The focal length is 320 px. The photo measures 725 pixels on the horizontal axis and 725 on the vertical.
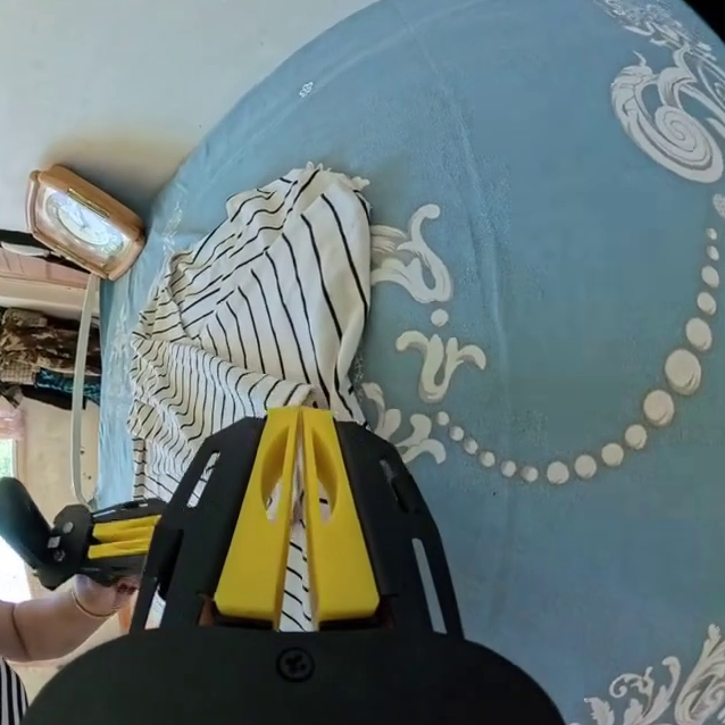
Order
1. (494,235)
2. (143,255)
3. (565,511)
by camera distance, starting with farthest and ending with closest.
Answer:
(143,255), (494,235), (565,511)

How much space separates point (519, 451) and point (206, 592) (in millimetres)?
188

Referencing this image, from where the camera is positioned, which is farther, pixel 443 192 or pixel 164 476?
pixel 164 476

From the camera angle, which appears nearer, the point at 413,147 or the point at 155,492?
the point at 413,147

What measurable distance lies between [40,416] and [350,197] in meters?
3.710

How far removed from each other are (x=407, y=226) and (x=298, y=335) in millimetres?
138

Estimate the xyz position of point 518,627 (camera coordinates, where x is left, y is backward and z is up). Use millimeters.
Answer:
(-113, -150, -162)

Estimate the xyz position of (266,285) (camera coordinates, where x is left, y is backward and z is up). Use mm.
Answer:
(102, -337, 86)

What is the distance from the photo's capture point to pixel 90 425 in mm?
2559

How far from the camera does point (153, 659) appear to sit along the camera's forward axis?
0.029 m

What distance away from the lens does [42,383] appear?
5.864ft

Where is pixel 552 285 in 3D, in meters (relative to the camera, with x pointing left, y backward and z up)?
(-0.123, -0.189, 0.052)

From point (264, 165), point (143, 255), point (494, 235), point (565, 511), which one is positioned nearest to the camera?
point (565, 511)

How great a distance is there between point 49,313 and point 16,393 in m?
0.733

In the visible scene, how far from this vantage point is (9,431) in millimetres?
1757

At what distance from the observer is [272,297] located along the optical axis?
328 millimetres

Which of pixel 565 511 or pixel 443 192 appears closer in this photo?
pixel 565 511

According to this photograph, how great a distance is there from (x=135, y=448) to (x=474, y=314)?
0.699 meters

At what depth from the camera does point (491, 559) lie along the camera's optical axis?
0.176 m

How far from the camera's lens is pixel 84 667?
0.022m

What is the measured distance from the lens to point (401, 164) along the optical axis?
10.63 inches

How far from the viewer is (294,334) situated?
30.2 cm

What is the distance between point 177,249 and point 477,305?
24.05 inches
